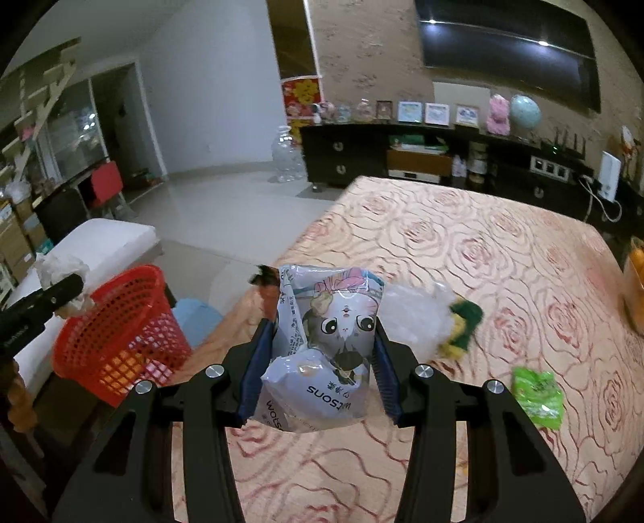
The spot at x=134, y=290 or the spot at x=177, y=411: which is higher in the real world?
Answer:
the spot at x=177, y=411
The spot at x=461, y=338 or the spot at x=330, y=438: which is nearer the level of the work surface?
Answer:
the spot at x=330, y=438
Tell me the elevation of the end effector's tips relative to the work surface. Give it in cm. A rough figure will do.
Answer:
10 centimeters
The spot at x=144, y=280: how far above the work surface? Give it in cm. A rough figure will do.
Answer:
4 centimeters
